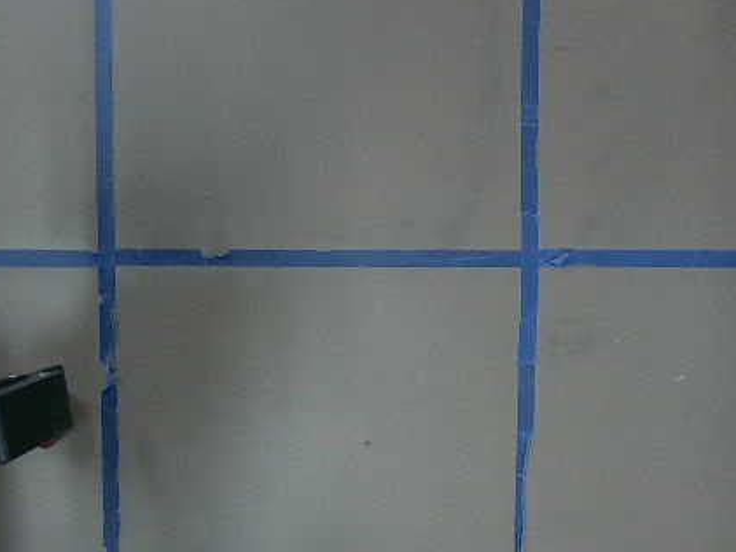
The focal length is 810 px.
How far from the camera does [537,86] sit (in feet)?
1.497

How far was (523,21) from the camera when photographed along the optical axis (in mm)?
455

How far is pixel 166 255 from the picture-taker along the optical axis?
0.475 m

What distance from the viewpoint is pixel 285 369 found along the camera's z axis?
47.4cm

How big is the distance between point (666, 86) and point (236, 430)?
1.036 feet

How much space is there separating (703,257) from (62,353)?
0.374 metres

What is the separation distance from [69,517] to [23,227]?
17.1 cm

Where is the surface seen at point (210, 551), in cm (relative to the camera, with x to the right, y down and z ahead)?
(-9.2, 16.2, 48.1)

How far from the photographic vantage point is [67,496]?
0.485 m

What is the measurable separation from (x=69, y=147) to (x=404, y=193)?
0.192 metres

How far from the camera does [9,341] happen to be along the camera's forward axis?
1.587 feet

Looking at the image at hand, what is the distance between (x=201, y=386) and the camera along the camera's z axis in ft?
1.565

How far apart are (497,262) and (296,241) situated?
116mm

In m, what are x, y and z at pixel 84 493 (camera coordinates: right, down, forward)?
(-0.165, 0.127, 0.484)

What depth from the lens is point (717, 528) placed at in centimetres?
45.9

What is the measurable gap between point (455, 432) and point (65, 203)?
0.259 metres

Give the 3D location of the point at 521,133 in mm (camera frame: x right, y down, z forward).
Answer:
(87, -81, 458)

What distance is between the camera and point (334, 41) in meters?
0.464
